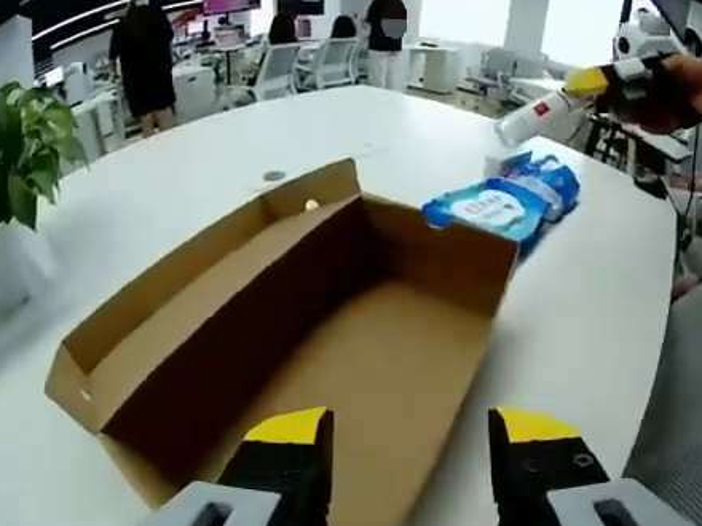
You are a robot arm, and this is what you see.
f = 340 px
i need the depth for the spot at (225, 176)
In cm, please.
56.8 centimeters
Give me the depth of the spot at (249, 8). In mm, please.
2529 millimeters
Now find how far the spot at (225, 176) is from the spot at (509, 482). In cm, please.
60.8 centimeters
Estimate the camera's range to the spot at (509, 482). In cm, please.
6.3 centimeters
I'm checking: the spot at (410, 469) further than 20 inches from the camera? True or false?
False
